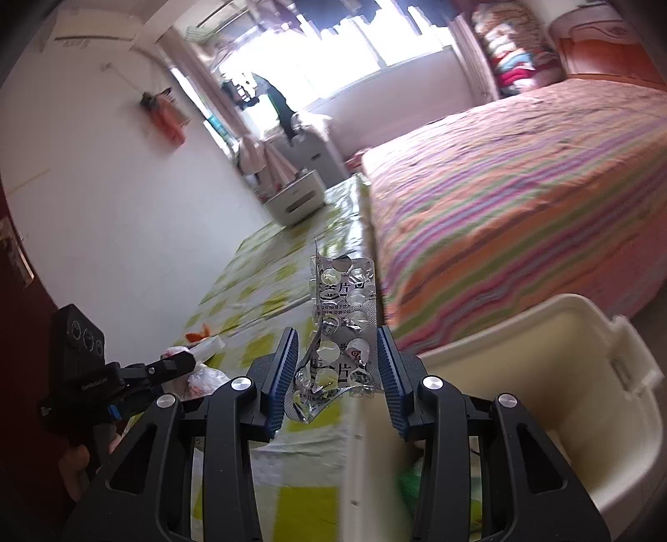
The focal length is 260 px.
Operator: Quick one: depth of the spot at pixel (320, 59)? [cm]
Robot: Roughly 193.3 cm.
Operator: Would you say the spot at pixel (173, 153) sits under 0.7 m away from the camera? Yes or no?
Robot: No.
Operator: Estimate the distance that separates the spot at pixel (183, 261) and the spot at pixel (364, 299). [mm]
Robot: About 1043 mm apart.
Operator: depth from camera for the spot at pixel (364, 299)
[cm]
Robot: Its depth is about 13.6 cm.
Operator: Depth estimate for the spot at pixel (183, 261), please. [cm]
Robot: Close to 94.3 cm.
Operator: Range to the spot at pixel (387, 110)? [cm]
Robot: It's roughly 218.9 cm from the lens.
